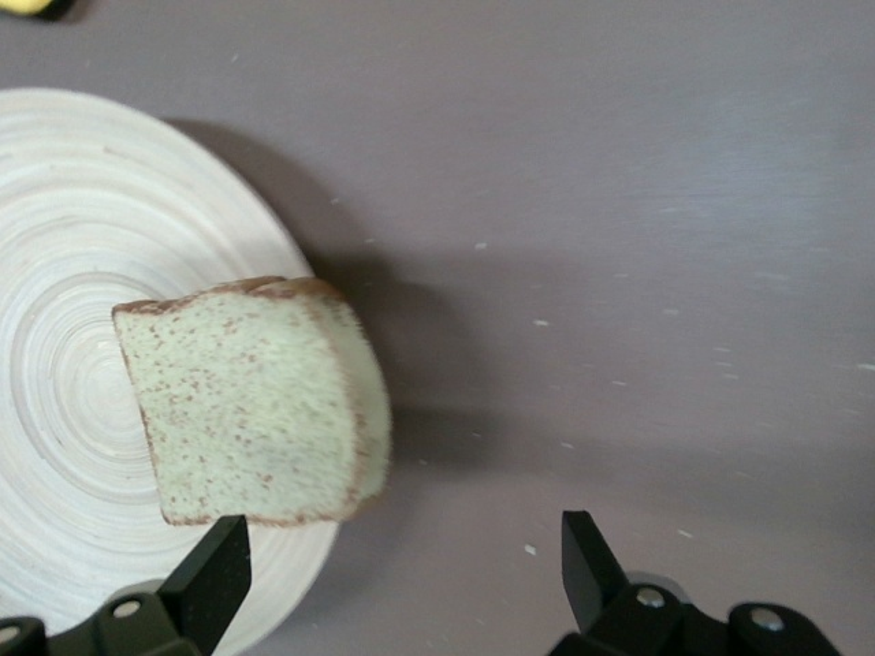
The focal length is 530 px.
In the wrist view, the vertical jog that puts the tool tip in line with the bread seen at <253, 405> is 2.1 cm up.
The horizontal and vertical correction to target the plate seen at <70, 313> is 19.3 cm left and 5.4 cm up.
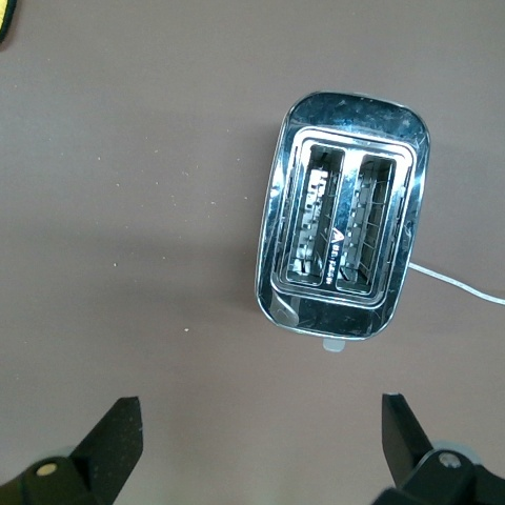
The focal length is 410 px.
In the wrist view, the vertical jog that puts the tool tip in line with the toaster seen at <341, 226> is 5.8 cm up.
